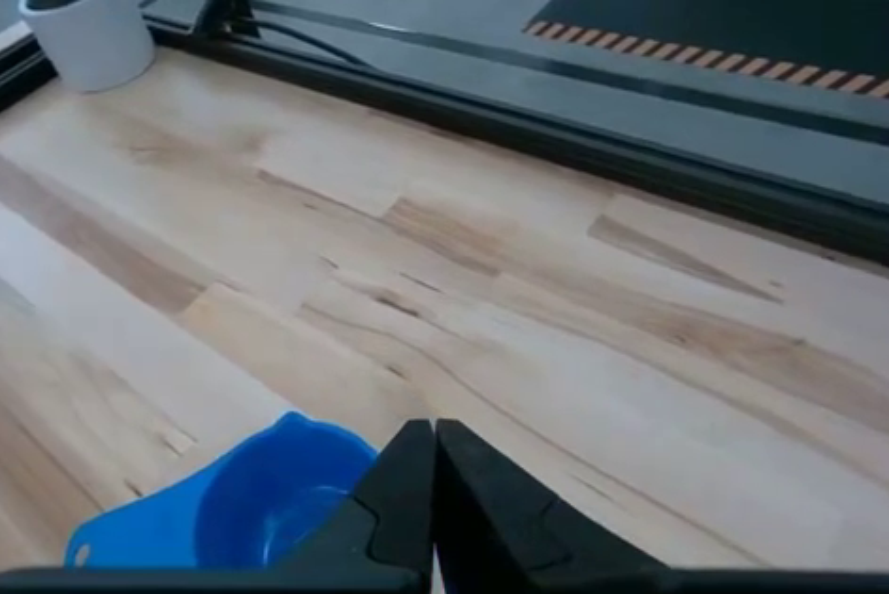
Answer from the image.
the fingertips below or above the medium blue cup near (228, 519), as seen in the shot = above
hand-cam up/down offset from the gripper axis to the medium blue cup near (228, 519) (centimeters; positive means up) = -9.5
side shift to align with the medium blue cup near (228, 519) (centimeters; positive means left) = 7.1
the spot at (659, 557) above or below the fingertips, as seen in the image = below
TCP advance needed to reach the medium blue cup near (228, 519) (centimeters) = 10.6
